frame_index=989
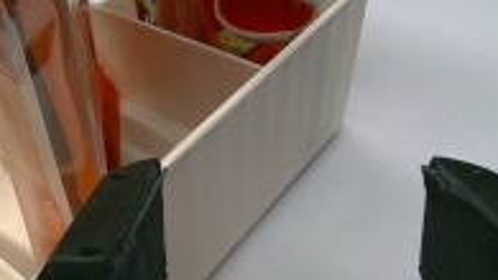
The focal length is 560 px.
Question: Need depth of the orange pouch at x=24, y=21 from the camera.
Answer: 11.1 centimetres.

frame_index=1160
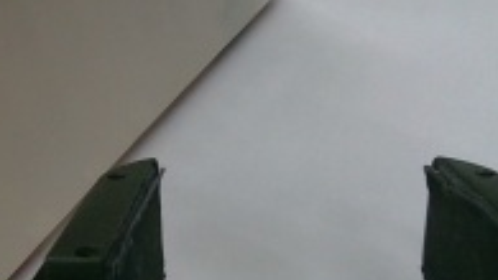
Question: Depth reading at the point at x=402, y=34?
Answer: 23.3 centimetres.

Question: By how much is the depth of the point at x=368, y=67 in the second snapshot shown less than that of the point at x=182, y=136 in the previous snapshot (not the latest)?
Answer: 6.7 centimetres.

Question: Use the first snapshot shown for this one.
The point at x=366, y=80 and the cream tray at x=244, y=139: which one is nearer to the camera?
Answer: The cream tray at x=244, y=139.

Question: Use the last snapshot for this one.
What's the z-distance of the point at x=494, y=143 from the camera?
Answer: 19.2 centimetres.

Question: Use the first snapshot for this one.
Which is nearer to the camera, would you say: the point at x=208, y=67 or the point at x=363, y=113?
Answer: The point at x=208, y=67.

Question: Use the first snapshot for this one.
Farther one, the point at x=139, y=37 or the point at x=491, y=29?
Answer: The point at x=491, y=29.

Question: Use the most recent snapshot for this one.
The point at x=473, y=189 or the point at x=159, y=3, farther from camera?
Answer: The point at x=159, y=3.

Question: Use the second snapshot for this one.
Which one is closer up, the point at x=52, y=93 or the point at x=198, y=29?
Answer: The point at x=52, y=93.

